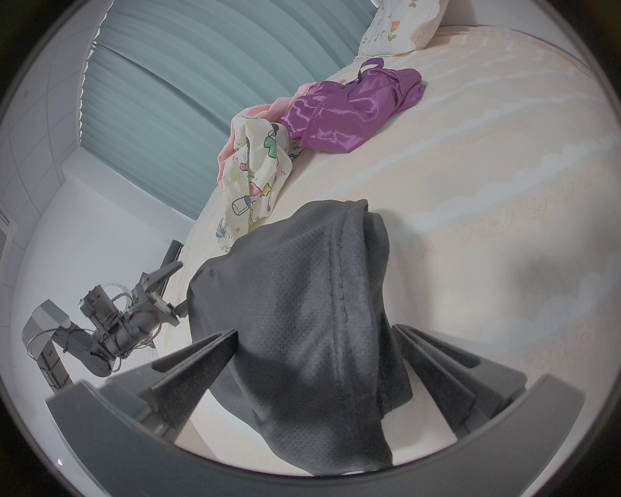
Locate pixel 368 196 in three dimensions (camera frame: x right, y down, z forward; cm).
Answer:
(5.1, -4.6, 13.8)

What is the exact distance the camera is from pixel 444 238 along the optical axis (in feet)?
0.270

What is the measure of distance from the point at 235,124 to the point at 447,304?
31.9 cm

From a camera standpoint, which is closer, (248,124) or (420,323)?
(420,323)

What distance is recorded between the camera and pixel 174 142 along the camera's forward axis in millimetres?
1314

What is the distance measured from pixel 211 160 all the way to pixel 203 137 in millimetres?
297

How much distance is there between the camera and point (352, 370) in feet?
0.184

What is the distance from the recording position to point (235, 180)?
9.17 inches

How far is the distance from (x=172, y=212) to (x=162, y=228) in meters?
0.319

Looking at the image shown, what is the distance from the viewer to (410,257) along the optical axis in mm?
93

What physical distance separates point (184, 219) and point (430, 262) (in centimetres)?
310.7

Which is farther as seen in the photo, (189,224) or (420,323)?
(189,224)

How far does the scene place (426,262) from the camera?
85 mm

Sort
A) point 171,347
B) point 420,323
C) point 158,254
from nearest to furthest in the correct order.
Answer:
point 420,323 < point 171,347 < point 158,254

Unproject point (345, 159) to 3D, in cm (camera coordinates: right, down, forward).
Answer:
(4.4, -11.1, 19.1)

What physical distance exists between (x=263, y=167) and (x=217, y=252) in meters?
0.236

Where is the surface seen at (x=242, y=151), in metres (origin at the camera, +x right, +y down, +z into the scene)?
(-0.105, -0.152, 0.229)

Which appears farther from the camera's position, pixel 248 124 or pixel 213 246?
pixel 213 246

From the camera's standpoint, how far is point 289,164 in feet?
0.826

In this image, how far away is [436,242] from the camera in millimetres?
85

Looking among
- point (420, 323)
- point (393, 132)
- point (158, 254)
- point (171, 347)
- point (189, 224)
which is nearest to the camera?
point (420, 323)

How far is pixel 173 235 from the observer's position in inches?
84.92

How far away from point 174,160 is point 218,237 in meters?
2.139
